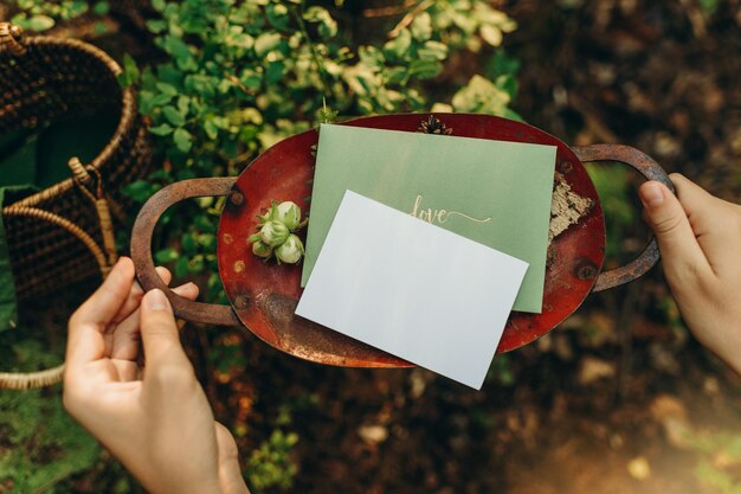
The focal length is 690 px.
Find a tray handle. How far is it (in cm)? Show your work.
Position in the image: (649, 174)
Edges: (622, 145), (631, 280)
Apparent size = sqrt((631 - 622)^2 + (280 - 145)^2) = 135 px
Real size: about 9.4 cm
Distance from the camera = focal length * real size / apparent size = 690 * 9.4 / 135 = 48.0 cm
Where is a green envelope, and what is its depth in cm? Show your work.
Position in the image: (443, 191)
Edges: (317, 162), (549, 215)
Apparent size = sqrt((549 - 317)^2 + (215 - 162)^2) = 238 px
Real size: about 16.5 cm
Distance from the camera = focal length * real size / apparent size = 690 * 16.5 / 238 = 47.8 cm
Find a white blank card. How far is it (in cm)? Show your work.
Position in the image: (412, 290)
Edges: (320, 252), (502, 328)
Apparent size = sqrt((502 - 320)^2 + (328 - 252)^2) = 197 px
Real size: about 13.6 cm
Distance from the camera = focal length * real size / apparent size = 690 * 13.6 / 197 = 47.6 cm
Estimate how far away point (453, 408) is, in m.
0.708
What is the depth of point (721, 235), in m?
0.494
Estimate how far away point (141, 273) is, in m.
0.466
